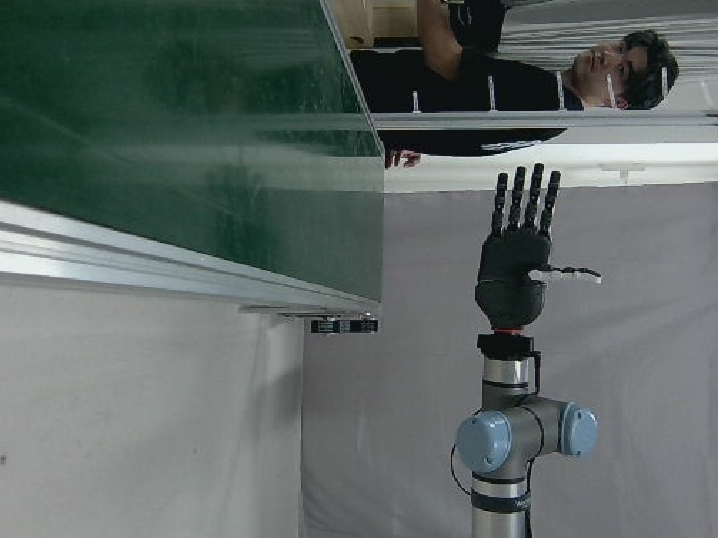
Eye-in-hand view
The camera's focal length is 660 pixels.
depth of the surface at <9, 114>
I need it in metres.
The surface at <9, 114> has a depth from the camera of 0.176 metres.

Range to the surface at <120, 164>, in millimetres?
The distance from the camera to the surface at <120, 164> is 236 millimetres.

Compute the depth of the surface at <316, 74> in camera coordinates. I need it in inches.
The surface at <316, 74> appears at a camera distance of 22.6 inches.

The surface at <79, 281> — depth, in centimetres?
Seen from the camera, the surface at <79, 281> lies at a depth of 22.2 centimetres.

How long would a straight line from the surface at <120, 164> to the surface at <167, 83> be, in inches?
Taking depth into account, the surface at <120, 164> and the surface at <167, 83> are 2.1 inches apart.

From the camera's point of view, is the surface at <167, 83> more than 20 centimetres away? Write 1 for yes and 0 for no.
1

